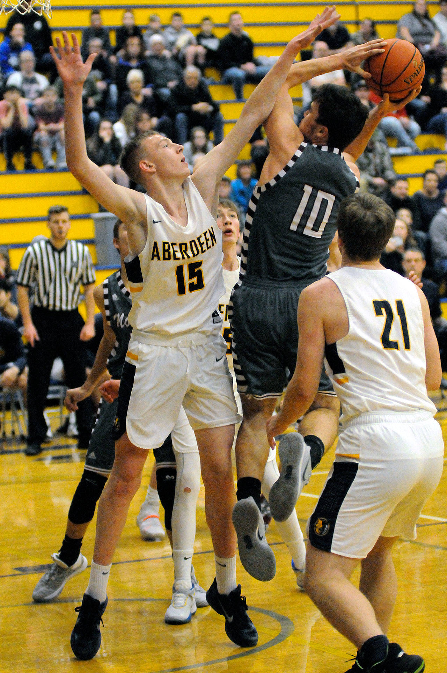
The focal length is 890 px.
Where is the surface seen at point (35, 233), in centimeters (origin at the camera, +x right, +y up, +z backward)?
(-257, 141, -1216)

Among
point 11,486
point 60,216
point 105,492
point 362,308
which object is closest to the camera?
point 362,308

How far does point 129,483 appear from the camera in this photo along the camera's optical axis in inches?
146

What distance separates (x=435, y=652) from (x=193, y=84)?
441 inches

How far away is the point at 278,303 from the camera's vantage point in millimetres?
3852

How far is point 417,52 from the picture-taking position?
13.6 feet

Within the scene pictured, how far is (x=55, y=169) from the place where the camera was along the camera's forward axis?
41.9 feet

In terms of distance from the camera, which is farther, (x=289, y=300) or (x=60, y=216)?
(x=60, y=216)

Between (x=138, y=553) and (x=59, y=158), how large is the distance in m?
8.72

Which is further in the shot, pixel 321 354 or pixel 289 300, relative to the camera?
pixel 289 300

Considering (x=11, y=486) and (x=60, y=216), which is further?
(x=60, y=216)

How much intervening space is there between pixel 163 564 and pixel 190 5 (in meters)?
13.1

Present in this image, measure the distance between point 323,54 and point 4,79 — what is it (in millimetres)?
4967

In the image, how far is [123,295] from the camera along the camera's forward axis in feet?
15.0

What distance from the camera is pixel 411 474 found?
9.75 ft

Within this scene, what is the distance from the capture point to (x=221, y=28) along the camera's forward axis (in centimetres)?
1612

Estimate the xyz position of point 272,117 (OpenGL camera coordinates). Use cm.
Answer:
(22, 96, -391)

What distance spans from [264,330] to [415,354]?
0.88m

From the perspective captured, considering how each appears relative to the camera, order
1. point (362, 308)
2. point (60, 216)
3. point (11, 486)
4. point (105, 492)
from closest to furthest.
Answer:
point (362, 308), point (105, 492), point (11, 486), point (60, 216)

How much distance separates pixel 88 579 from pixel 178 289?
202 centimetres

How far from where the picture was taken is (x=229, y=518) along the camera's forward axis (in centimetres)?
380

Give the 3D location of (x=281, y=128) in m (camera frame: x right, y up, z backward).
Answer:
(0.25, 0.91, -3.89)

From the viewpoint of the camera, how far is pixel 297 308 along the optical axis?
12.5 feet
